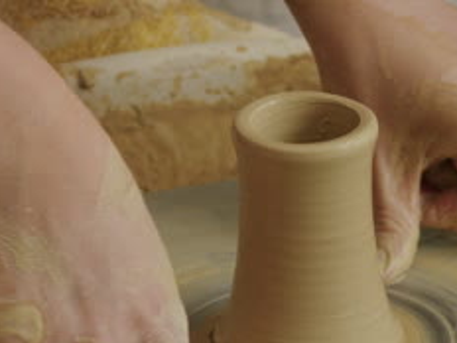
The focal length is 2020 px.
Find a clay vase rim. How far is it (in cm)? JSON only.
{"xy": [304, 148], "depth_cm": 79.0}
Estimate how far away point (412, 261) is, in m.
0.94
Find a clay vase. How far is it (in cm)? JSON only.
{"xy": [306, 243], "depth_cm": 81.4}
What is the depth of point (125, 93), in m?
1.11
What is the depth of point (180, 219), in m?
0.99
